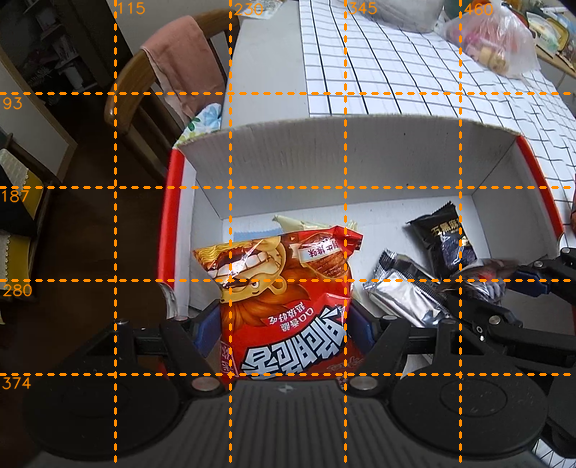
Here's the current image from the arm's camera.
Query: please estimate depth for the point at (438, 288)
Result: 179 millimeters
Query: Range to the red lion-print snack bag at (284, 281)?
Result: 132 millimeters
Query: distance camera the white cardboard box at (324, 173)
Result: 207 millimeters
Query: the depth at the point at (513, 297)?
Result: 179 millimeters
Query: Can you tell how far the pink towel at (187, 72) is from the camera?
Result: 497 millimeters
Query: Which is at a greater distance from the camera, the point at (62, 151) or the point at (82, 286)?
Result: The point at (62, 151)
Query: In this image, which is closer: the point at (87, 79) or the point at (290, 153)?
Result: The point at (290, 153)
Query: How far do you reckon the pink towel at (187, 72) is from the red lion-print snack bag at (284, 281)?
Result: 586 millimeters
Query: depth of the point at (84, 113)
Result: 1622 millimeters
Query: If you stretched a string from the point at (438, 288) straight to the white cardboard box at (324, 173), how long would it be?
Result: 128 millimeters
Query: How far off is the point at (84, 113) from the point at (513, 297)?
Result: 2658 millimeters
